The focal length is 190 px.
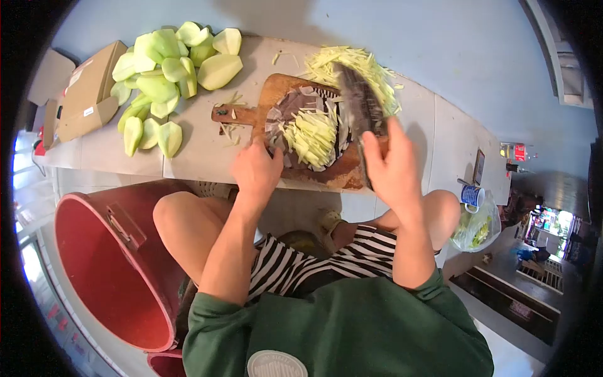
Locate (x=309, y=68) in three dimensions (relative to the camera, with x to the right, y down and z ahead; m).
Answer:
(0.001, -0.294, 0.413)

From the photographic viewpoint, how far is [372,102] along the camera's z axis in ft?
0.69

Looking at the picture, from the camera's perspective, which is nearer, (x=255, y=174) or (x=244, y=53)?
(x=255, y=174)

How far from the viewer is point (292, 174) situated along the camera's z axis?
426mm

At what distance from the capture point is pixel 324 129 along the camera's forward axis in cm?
39.8

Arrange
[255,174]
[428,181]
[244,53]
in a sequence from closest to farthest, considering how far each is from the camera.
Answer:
[255,174] → [244,53] → [428,181]

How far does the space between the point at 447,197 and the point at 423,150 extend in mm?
220

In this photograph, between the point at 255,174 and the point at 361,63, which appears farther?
the point at 361,63

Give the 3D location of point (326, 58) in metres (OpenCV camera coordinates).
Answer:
(0.042, -0.316, 0.398)

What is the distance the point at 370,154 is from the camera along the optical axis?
0.24 m

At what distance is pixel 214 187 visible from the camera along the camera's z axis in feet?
2.15

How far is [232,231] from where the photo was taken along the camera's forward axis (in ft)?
0.93

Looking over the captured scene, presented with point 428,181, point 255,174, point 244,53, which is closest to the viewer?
point 255,174

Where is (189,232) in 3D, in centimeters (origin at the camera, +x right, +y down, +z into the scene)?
(-19.0, 7.1, 25.6)

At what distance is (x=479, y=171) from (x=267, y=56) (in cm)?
99.2

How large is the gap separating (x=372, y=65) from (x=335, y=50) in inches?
4.08

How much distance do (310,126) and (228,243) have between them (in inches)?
10.96

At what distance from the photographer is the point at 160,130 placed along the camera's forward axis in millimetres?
322

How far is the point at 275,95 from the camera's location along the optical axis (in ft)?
1.27

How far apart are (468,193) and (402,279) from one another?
0.60m

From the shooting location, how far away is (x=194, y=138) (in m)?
0.38

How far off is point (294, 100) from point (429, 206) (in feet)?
1.30
